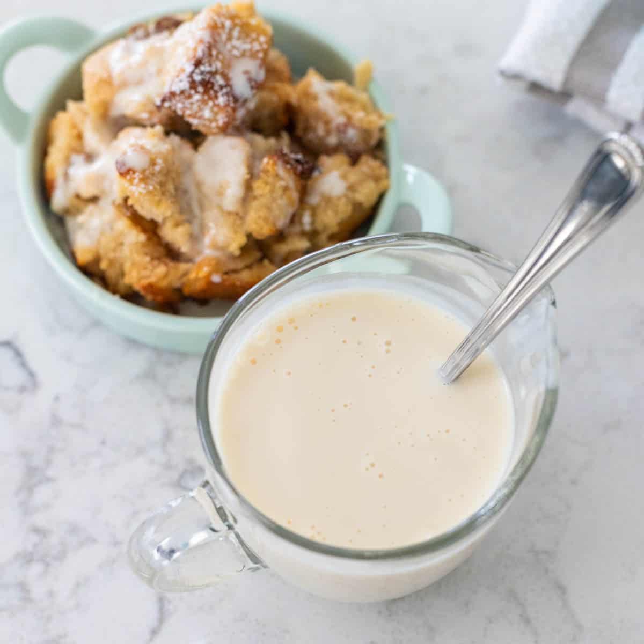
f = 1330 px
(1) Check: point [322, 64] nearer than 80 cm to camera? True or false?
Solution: True
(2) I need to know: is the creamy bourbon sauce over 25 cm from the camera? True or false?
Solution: True
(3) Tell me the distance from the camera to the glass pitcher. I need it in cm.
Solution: 33.3 cm
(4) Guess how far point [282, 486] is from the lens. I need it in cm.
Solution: 34.4 cm
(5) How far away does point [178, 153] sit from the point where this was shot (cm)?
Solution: 40.7 cm
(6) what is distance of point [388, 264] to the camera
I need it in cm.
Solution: 37.1 cm
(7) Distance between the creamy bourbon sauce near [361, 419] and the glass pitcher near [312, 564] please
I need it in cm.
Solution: 4.2 cm
